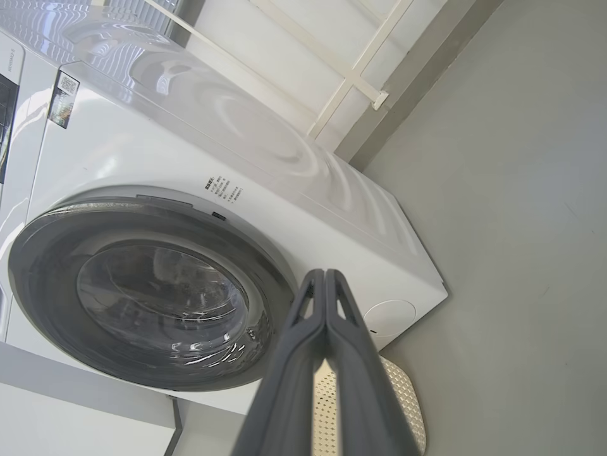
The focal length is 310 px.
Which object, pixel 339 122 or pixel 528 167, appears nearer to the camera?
pixel 528 167

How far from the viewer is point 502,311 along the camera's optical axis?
0.49 meters

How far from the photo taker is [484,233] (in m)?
0.60

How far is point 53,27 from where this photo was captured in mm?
385

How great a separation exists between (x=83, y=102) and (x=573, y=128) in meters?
0.76

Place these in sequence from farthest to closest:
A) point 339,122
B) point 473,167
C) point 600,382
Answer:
point 339,122 > point 473,167 > point 600,382

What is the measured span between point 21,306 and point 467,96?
111.5 centimetres

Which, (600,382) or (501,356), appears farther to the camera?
(501,356)

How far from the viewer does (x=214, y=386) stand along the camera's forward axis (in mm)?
656

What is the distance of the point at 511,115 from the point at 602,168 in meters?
0.29

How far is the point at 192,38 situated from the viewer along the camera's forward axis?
1062 millimetres

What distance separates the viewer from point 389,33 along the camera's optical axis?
1.06 m

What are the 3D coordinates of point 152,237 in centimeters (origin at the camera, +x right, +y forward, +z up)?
(-20.6, 42.8, -1.3)

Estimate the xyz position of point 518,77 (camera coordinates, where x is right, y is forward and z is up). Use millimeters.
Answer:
(522, 714, 365)

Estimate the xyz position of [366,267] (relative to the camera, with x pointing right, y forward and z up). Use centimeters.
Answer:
(10.8, 52.7, -6.8)

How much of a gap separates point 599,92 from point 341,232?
20.65 inches

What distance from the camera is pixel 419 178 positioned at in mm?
895

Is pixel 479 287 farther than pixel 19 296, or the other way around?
pixel 479 287

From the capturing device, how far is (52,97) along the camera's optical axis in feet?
1.16

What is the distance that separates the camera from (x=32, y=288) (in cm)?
46.3

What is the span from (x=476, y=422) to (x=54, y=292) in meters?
0.68

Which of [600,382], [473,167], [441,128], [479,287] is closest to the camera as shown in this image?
[600,382]

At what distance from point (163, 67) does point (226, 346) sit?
1.713 feet
